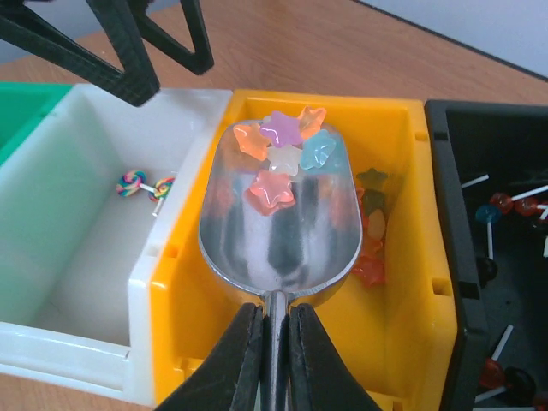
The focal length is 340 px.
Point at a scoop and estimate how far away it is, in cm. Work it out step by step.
Pixel: (284, 256)
Edge pixels: (213, 269), (350, 267)
Apparent span = sqrt((350 - 213)^2 + (269 - 267)^2) = 137 px
True span: about 4.4 cm
Distance = focal length * true span / apparent span = 340 * 4.4 / 137 = 10.9 cm
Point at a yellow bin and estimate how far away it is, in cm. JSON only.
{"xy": [390, 330], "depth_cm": 18.0}
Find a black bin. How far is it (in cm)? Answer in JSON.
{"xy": [480, 139], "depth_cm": 20.5}
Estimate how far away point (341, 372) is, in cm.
5.8
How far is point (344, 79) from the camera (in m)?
0.36
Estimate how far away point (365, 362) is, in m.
0.18
